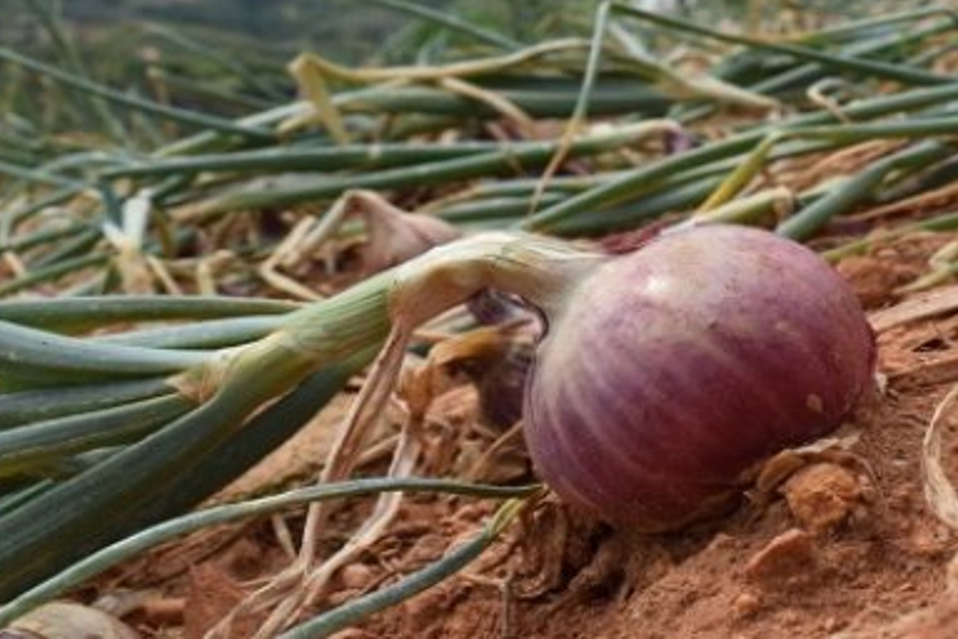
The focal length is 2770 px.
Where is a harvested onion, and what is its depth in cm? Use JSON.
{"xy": [689, 373], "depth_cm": 57.3}
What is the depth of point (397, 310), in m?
0.62
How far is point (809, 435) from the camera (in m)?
0.59
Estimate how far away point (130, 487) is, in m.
0.62
